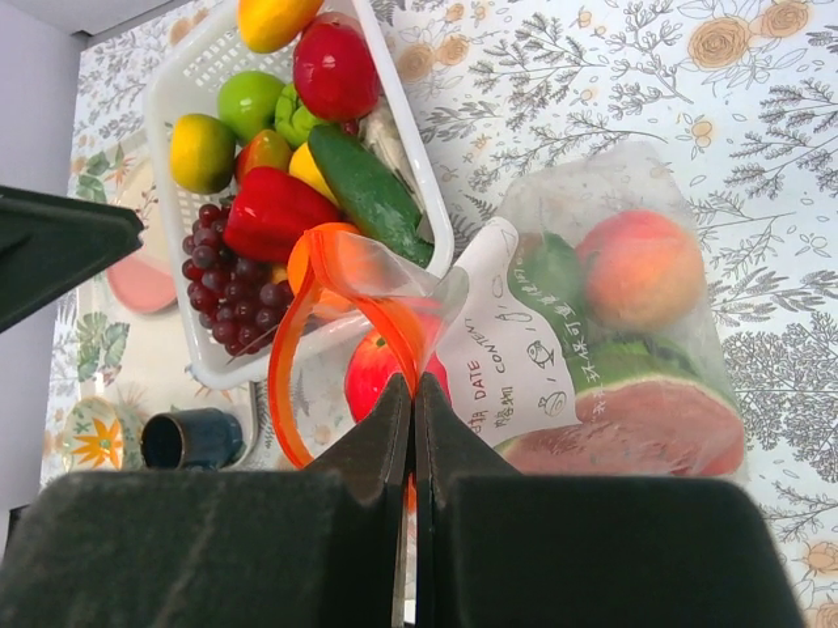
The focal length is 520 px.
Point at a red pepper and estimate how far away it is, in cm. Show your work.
Location: (269, 209)
Endpoints: (256, 259), (302, 181)
Size in the image = √((302 - 256)² + (259 - 181)²) = 91 px
Real size ≈ 7.7 cm
Depth = focal length · real size / size in the image = 520 · 7.7 / 91 = 44.0 cm
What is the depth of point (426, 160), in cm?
36.4
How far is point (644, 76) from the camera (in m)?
0.40
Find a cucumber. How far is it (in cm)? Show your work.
Location: (367, 190)
Endpoints: (348, 217), (393, 175)
Size in the image = √((393 - 348)² + (217 - 175)²) = 62 px
Real size ≈ 4.6 cm
Depth = focal length · real size / size in the image = 520 · 4.6 / 62 = 38.6 cm
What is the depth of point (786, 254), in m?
0.34
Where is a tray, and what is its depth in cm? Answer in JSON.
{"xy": [170, 92], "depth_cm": 52.4}
